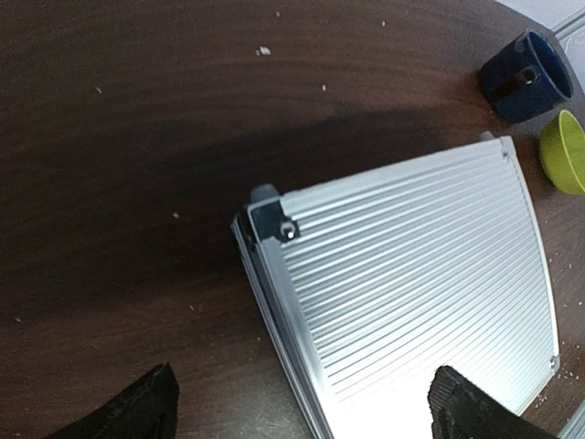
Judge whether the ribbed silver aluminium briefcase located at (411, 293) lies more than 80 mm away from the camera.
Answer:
Yes
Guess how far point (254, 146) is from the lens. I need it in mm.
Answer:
About 198 mm
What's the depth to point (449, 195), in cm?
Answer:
About 16.1 cm
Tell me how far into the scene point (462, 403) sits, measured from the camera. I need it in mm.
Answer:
About 70 mm
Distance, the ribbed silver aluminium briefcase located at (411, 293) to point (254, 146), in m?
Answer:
About 0.133 m
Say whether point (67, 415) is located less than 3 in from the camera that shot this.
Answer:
No
